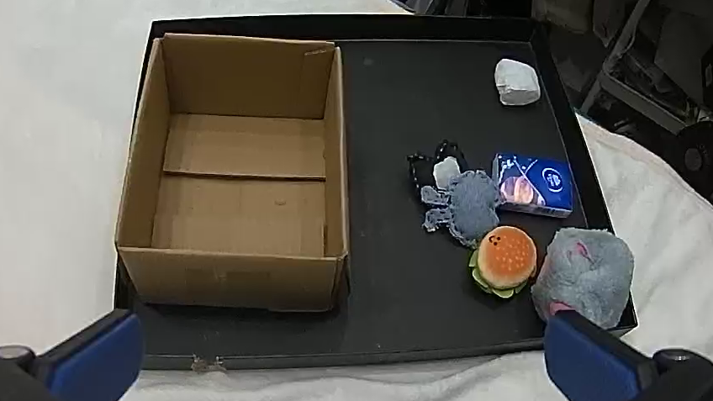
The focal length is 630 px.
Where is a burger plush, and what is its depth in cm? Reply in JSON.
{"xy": [505, 262], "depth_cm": 49.2}
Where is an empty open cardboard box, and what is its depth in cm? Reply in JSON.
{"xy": [236, 170], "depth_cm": 54.4}
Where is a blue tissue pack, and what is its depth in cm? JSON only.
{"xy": [535, 182], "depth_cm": 54.9}
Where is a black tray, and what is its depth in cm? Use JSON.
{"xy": [421, 338], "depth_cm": 48.1}
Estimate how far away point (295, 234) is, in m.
0.516
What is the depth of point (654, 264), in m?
0.534
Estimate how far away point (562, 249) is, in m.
0.476
